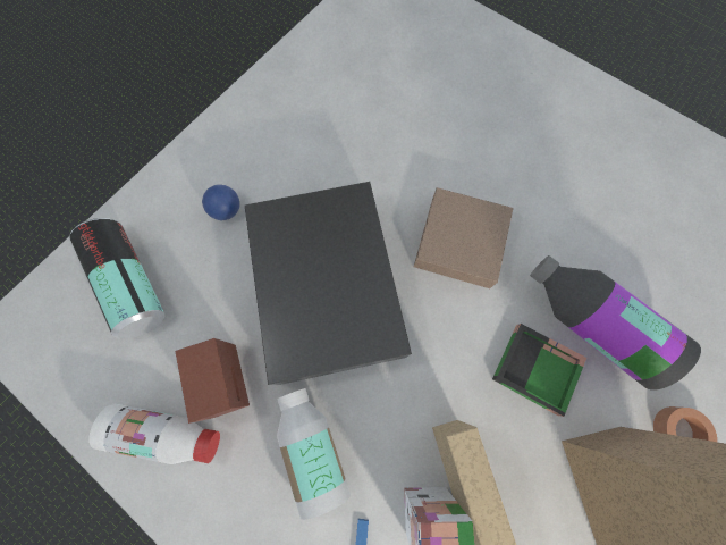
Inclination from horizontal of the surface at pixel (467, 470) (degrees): 0
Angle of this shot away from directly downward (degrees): 17
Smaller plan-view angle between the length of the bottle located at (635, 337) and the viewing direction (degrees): 47
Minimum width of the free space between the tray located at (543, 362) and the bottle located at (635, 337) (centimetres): 1.3
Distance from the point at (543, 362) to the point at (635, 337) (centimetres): 9.0
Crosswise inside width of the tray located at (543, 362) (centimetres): 5.7
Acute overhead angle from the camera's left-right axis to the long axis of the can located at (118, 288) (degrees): 58
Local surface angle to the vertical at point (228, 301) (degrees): 90
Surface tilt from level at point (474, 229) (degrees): 0
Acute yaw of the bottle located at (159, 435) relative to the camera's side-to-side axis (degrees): 10
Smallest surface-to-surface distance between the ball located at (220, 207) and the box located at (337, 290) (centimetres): 2.3
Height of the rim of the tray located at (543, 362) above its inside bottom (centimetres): 0.8
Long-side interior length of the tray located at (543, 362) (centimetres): 6.5
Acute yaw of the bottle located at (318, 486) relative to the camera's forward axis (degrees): 20
